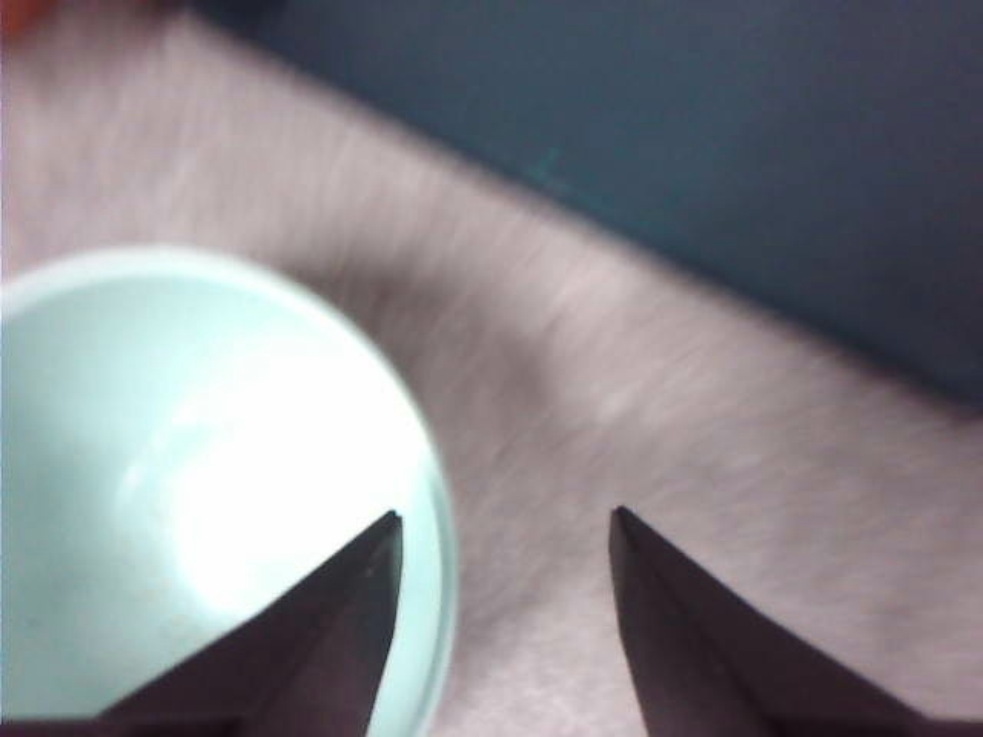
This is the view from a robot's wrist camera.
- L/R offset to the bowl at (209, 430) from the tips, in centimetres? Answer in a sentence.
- The left-right offset of the bowl at (209, 430) with respect to the end effector is 7.8 centimetres to the left.
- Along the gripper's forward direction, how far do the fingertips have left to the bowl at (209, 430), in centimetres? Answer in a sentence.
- In the pointing direction, the distance still to close between the jaws and the bowl at (209, 430) is 5.9 centimetres.
